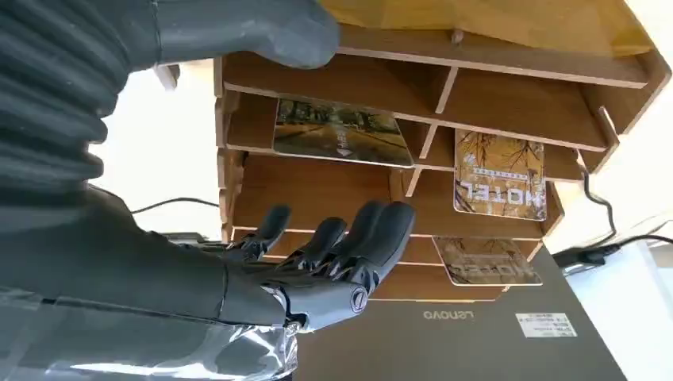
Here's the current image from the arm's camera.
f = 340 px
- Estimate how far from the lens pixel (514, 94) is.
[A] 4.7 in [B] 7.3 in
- B
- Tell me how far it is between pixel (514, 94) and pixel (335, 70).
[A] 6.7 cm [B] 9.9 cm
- B
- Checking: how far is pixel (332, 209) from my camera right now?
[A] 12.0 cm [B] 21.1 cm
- B
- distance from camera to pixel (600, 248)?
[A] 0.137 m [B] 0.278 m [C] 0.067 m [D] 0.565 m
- D
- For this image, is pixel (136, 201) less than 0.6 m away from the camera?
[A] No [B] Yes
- B
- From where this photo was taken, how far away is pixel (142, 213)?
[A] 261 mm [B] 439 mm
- B
